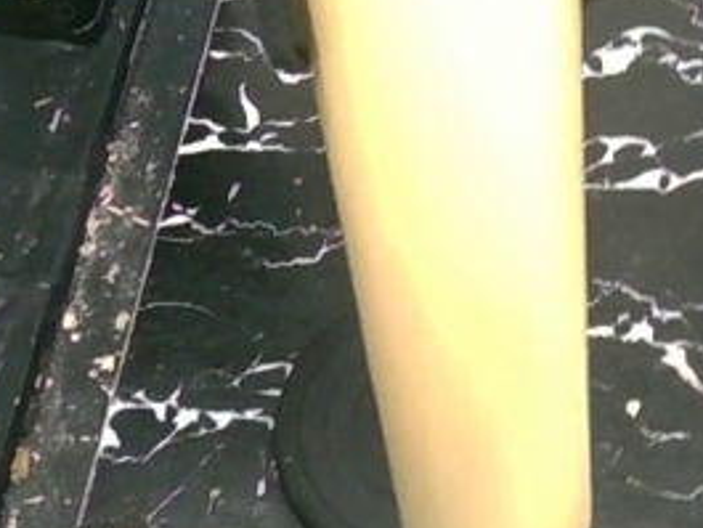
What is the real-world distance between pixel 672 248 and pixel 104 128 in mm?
241

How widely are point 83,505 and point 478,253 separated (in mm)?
295

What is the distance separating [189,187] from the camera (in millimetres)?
437

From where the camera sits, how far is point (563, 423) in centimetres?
14.7

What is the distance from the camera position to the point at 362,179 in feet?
0.42

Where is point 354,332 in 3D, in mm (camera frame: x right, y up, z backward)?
(1, -27, -396)

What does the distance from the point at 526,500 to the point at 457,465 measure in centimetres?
1.2

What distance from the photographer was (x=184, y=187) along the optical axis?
437mm

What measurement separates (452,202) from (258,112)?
1.092 ft

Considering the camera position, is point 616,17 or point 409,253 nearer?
point 409,253

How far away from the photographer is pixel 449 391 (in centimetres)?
14.0

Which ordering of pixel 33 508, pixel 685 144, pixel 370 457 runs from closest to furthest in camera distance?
pixel 370 457
pixel 33 508
pixel 685 144

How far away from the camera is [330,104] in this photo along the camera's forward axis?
0.13 metres

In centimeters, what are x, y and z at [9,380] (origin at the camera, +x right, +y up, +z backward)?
(-13.2, -4.6, -41.1)

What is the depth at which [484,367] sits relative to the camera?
137mm

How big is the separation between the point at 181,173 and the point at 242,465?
0.416ft

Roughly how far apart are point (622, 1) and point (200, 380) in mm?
243

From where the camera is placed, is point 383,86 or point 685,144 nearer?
point 383,86

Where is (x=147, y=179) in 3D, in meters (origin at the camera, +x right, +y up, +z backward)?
(-0.084, 0.034, -0.446)

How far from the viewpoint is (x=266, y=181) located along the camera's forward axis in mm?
436

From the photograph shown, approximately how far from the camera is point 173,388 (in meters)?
0.40

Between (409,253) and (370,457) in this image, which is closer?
(409,253)

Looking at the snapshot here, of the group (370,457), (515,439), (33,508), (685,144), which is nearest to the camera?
(515,439)
